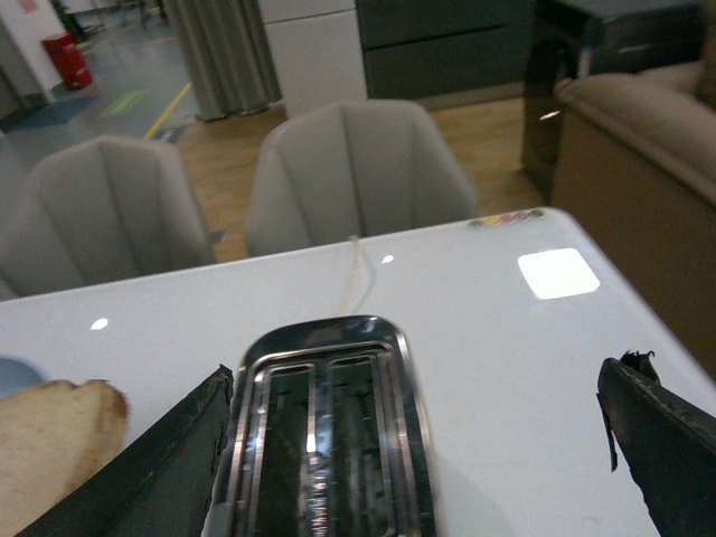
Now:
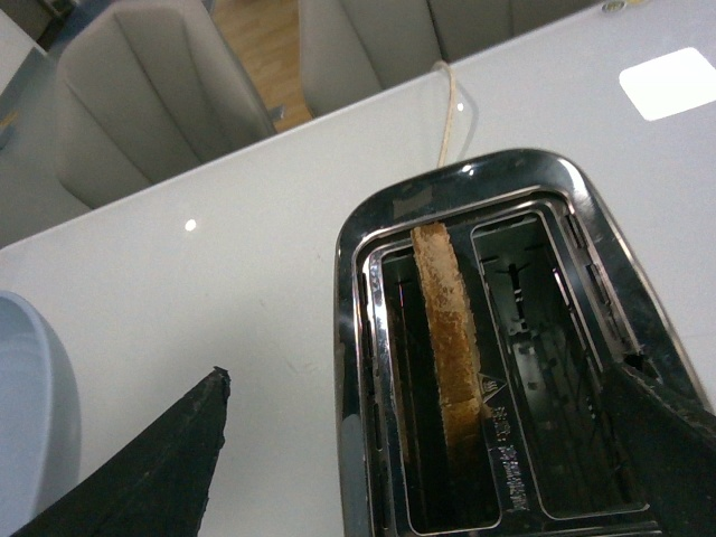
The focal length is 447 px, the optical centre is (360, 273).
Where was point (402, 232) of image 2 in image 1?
[287, 357]
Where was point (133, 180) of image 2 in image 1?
[70, 277]
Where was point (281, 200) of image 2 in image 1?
[206, 319]
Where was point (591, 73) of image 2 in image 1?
[456, 265]
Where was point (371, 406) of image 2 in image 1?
[240, 471]
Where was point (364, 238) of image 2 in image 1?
[260, 358]
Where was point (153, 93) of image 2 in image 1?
[114, 208]
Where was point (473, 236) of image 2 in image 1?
[332, 367]
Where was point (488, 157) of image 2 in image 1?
[354, 317]
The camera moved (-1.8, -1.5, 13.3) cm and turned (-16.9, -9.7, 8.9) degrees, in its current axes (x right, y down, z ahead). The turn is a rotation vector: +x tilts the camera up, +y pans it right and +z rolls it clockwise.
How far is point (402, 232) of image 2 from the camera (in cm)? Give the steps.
Match in image 1: (287, 357)
Lens distortion: small
Without the rotation = (287, 357) rotated by (16.9, 9.7, -8.9) degrees = (367, 228)
Shift in x = 367 - 402 = -35 px
Pixels from centre = 367 - 360 = 7 px
Depth = (focal length * move right - pixels from centre * move ahead) / shift = (447 * (-1.8) - 7 * 13.3) / (-35) = (-804.6 - 93.1) / (-35) = -897.7 / (-35) = 25.6 cm
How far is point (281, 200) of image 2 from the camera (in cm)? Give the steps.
Match in image 1: (206, 319)
Lens distortion: small
Without the rotation = (206, 319) rotated by (16.9, 9.7, -8.9) degrees = (285, 204)
Shift in x = 285 - 281 = 4 px, too small to triangulate
Estimated depth ~ 60.9 cm
